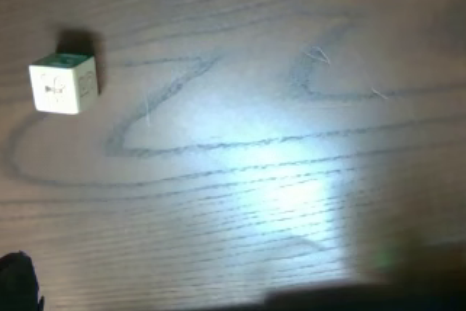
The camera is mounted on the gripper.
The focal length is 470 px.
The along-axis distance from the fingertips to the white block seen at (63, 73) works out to 19.7 cm.
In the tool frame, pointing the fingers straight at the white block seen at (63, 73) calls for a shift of 12.1 cm left and 2.5 cm down.
